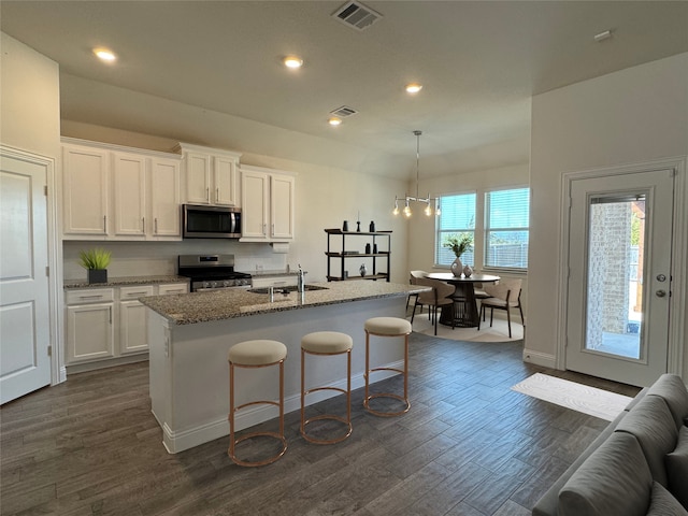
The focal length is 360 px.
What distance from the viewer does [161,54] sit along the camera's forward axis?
3188 mm

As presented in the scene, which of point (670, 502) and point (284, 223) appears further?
point (284, 223)

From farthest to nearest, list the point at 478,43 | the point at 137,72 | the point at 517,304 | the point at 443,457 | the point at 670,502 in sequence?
the point at 517,304
the point at 137,72
the point at 478,43
the point at 443,457
the point at 670,502

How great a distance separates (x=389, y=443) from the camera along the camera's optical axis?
2.55 m

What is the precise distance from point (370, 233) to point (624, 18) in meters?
3.69

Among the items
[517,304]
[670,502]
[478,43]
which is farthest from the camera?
[517,304]

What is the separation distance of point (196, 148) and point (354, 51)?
2586mm

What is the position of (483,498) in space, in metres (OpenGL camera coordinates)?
(0.77, -1.33, -2.01)

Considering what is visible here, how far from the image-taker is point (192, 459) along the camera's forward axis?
7.70 feet

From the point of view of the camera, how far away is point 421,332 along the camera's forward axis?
559 centimetres

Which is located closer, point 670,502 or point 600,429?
point 670,502

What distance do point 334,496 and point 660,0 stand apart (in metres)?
3.79

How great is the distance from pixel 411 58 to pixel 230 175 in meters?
2.90

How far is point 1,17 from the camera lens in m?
2.73

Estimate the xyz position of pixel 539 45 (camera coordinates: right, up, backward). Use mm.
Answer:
(1623, 1767, -3035)

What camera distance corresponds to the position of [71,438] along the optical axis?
2590 millimetres

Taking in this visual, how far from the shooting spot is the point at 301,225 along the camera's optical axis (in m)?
6.34

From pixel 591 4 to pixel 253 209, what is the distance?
4.28m

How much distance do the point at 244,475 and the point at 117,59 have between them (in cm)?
359

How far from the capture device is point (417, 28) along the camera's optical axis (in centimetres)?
279

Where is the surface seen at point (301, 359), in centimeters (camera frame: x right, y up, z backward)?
(-32, -78, -279)

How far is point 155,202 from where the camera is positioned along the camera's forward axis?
4.47m

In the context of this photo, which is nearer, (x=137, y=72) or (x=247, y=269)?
(x=137, y=72)
